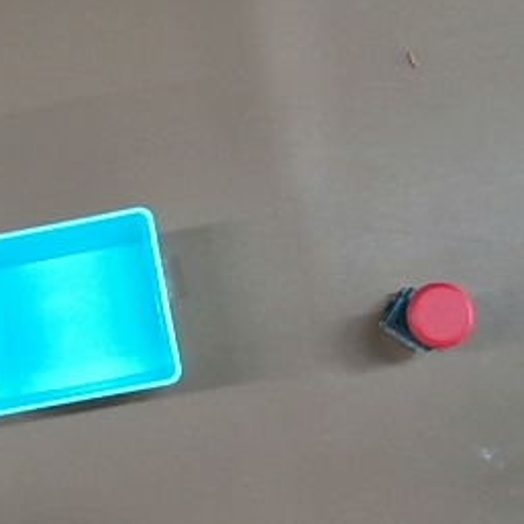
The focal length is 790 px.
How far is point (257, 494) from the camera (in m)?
0.533
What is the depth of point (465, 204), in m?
0.543
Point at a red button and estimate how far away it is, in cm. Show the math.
Pixel: (441, 312)
Opposite edges: (406, 316), (474, 316)
Size in pixels = 474 - 406 = 68 px
Physical size ≈ 4.0 cm
Depth = focal length · physical size / size in pixels = 790 · 4.0 / 68 = 46.5 cm
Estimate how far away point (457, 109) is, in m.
0.548
